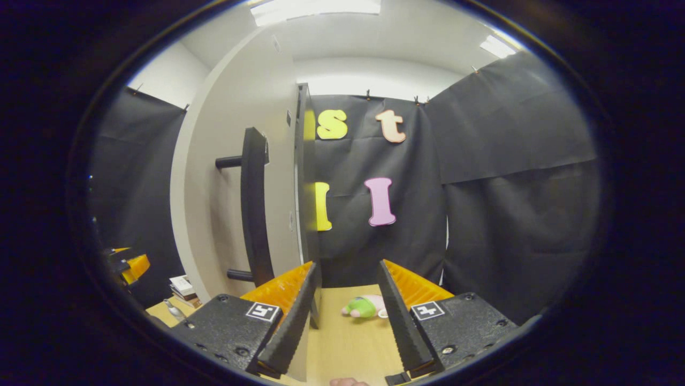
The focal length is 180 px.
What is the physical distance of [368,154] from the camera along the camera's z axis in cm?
106.4

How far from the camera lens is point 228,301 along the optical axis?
61 mm

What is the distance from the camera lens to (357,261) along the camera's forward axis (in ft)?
3.388

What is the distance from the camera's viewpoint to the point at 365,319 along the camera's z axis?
57.0 centimetres

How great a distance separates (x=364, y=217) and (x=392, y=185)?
28.8 cm

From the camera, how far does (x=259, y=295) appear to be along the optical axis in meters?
0.085

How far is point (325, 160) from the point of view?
1.063 meters

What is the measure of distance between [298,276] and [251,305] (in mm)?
60

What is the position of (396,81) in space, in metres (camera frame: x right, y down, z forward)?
(0.440, -1.080, 1.069)

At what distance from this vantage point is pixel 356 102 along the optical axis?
1080mm

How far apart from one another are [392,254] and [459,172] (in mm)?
716

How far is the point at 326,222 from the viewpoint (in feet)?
3.417

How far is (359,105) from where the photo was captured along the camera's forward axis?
1.085 meters

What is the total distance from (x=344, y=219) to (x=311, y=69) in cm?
138.9

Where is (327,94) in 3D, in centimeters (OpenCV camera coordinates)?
(-12.4, -87.9, 108.4)

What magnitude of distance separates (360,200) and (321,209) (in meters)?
0.245

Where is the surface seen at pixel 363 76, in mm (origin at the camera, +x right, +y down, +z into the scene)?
(165, -1120, 1082)

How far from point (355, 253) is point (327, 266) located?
20.8 centimetres
